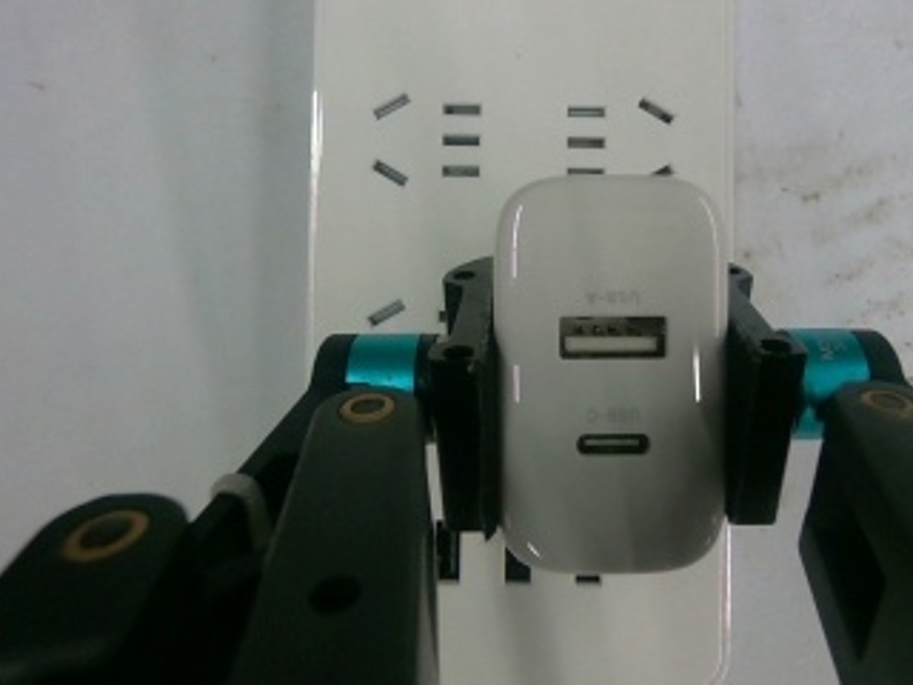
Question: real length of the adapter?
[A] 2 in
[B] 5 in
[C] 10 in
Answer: A

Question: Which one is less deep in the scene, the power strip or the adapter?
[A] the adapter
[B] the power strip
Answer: A

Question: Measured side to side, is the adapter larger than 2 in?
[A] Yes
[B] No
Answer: B

